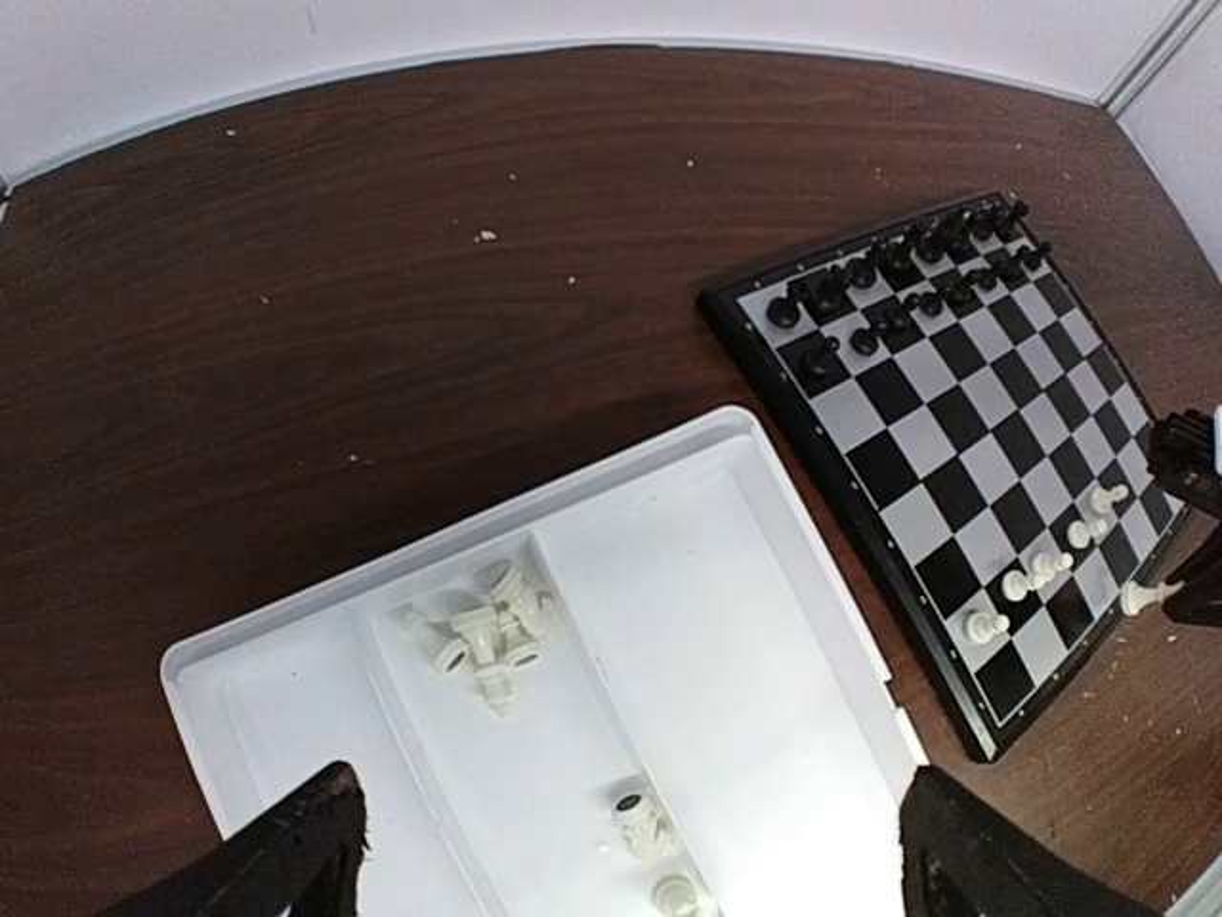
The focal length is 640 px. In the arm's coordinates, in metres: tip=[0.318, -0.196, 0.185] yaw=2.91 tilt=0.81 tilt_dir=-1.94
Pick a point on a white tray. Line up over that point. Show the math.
White tray: at (711, 669)
Going straight down, the gripper lands at: (574, 752)
Offset right in the picture ≈ 0.058 m
Offset up in the picture ≈ 0.036 m
Picture right, in the arm's axes = (cos(yaw), sin(yaw)) = (cos(2.91), sin(2.91)) = (-0.973, 0.230)
Picture up, in the arm's axes = (-sin(yaw), cos(yaw)) = (-0.230, -0.973)
Move = offset right * picture right + offset up * picture up = 0.058 * (-0.973, 0.230) + 0.036 * (-0.230, -0.973) = (-0.065, -0.022) m
New position = tip + move = (0.318, -0.196) + (-0.065, -0.022) = (0.253, -0.218) m
Distance to move = sqrt((-0.065)^2 + (-0.022)^2) = 0.069 m
Already lined up (within 0.02 m)? 0.069 >= 0.02, so no
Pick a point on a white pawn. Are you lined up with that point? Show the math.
White pawn: at (986, 625)
Going straight down, the gripper lands at: (574, 752)
Offset right in the picture ≈ 0.195 m
Offset up in the picture ≈ 0.050 m
Picture right, in the arm's axes = (cos(yaw), sin(yaw)) = (cos(2.91), sin(2.91)) = (-0.973, 0.230)
Picture up, in the arm's axes = (-sin(yaw), cos(yaw)) = (-0.230, -0.973)
Move = offset right * picture right + offset up * picture up = 0.195 * (-0.973, 0.230) + 0.050 * (-0.230, -0.973) = (-0.201, -0.004) m
New position = tip + move = (0.318, -0.196) + (-0.201, -0.004) = (0.117, -0.200) m
Distance to move = sqrt((-0.201)^2 + (-0.004)^2) = 0.201 m
Lined up (within 0.02 m)? 0.201 >= 0.02, so no
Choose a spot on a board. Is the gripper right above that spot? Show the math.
Board: at (957, 444)
Going straight down, the gripper lands at: (574, 752)
Offset right in the picture ≈ 0.196 m
Offset up in the picture ≈ 0.148 m
Picture right, in the arm's axes = (cos(yaw), sin(yaw)) = (cos(2.91), sin(2.91)) = (-0.973, 0.230)
Picture up, in the arm's axes = (-sin(yaw), cos(yaw)) = (-0.230, -0.973)
Move = offset right * picture right + offset up * picture up = 0.196 * (-0.973, 0.230) + 0.148 * (-0.230, -0.973) = (-0.225, -0.099) m
New position = tip + move = (0.318, -0.196) + (-0.225, -0.099) = (0.093, -0.295) m
Distance to move = sqrt((-0.225)^2 + (-0.099)^2) = 0.246 m
Lined up (within 0.02 m)? 0.246 >= 0.02, so no
